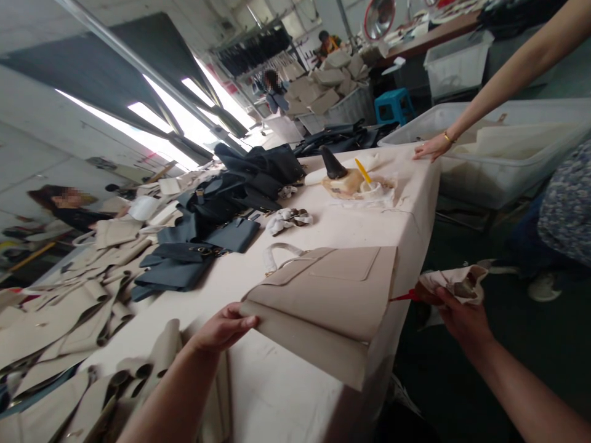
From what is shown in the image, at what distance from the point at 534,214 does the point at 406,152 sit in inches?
21.47

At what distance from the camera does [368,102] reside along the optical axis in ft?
9.014

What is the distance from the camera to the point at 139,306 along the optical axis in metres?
0.916

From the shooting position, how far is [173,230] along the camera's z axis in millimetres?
1100

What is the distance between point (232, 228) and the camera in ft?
3.080

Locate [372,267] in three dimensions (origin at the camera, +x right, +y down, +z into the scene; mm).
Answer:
(137, 109, 327)

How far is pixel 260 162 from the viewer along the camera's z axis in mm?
923

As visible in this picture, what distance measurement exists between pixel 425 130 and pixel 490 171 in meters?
0.629

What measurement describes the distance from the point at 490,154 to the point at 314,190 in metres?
0.716

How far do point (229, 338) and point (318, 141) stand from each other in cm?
139.3

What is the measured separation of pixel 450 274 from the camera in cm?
29.2

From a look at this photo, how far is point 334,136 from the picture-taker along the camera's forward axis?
1268 millimetres

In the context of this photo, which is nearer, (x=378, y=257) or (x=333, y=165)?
(x=378, y=257)

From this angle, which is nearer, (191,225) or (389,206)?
(389,206)

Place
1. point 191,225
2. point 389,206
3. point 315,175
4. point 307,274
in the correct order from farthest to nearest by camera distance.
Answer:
point 191,225
point 315,175
point 389,206
point 307,274

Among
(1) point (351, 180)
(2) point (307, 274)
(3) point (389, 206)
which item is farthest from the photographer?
(1) point (351, 180)

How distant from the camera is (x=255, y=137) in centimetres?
656.3

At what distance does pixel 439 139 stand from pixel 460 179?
43.1cm

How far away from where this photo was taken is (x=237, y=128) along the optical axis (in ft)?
23.688

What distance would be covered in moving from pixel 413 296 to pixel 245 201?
717 millimetres

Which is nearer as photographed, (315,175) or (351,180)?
(351,180)

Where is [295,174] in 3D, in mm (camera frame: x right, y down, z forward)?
(9, -321, 1023)

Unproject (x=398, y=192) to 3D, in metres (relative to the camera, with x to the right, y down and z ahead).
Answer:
(0.337, -0.130, 0.594)
